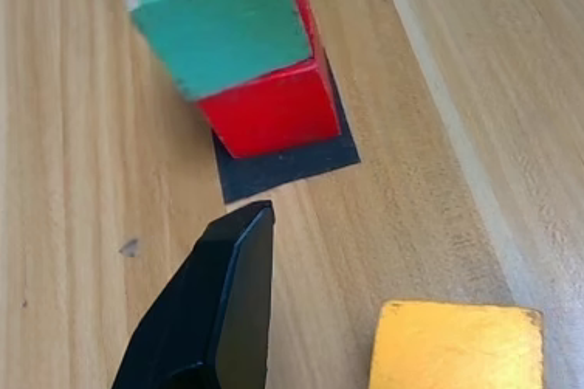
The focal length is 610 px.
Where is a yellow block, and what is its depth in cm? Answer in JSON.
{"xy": [454, 364], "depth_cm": 13.8}
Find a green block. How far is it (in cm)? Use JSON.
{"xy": [209, 3], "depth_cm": 15.7}
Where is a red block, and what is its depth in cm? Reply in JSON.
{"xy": [279, 112], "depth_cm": 20.0}
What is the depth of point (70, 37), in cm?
25.8
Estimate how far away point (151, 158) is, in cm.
22.4
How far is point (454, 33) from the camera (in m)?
0.23
